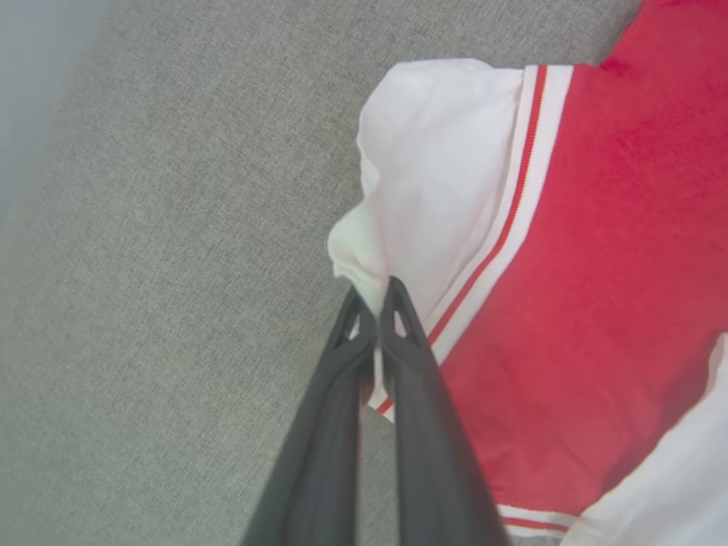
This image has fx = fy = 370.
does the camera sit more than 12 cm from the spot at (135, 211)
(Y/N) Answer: Y
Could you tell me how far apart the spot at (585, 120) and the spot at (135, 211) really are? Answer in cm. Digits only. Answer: 23.0
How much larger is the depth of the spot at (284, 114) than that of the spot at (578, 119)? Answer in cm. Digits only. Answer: 3.7
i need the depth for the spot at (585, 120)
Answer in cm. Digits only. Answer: 14.6
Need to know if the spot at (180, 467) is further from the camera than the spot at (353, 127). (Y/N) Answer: Y
